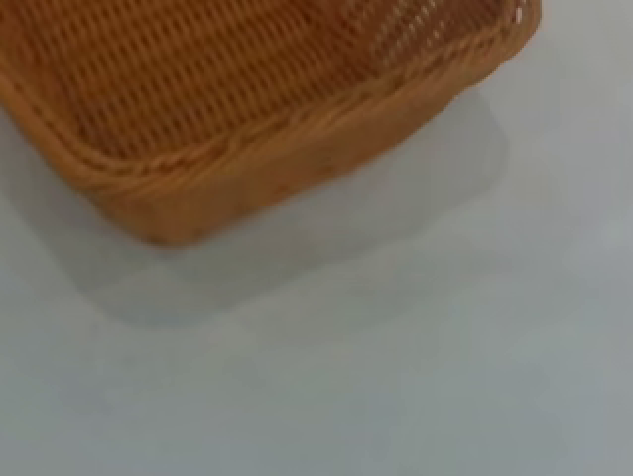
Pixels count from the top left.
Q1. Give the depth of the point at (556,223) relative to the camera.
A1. 51.2 centimetres

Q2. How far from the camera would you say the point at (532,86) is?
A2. 55.2 centimetres

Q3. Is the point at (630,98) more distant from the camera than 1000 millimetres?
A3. no

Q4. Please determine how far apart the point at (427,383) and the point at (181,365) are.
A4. 9.4 centimetres

